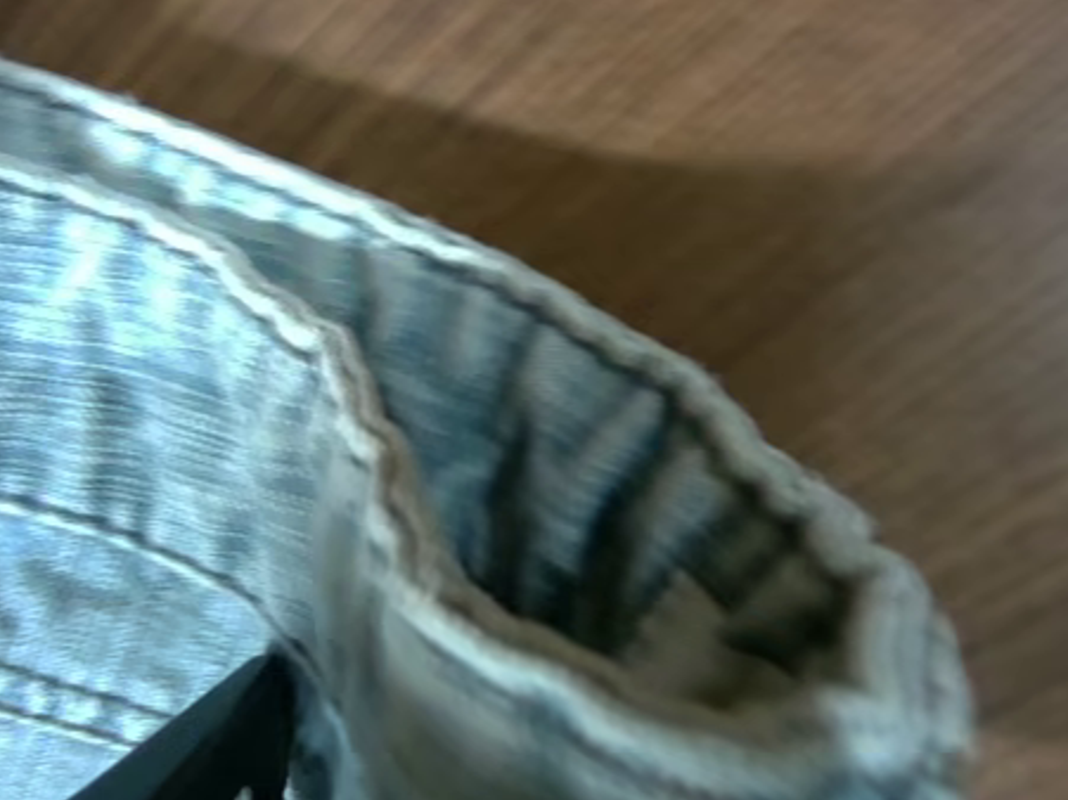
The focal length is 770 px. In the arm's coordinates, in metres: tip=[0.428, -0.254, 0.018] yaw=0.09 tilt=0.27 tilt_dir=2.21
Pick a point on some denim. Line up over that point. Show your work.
Denim: pixel (526, 517)
Going straight down, the gripper lands at: (494, 694)
Error right in the picture ≈ 0.003 m
Error up in the picture ≈ 0.021 m
Picture right, in the arm's axes = (cos(yaw), sin(yaw)) = (cos(0.09), sin(0.09)) = (0.996, 0.090)
Picture up, in the arm's axes = (-sin(yaw), cos(yaw)) = (-0.090, 0.996)
Move = error right * picture right + error up * picture up = 0.003 * (0.996, 0.090) + 0.021 * (-0.090, 0.996) = (0.001, 0.021) m
Target = tip + move = (0.428, -0.254) + (0.001, 0.021) = (0.429, -0.233) m
Length of the move = sqrt(0.001^2 + 0.021^2) = 0.021 m
Already lined up (within 0.02 m)? 0.021 >= 0.02, so no
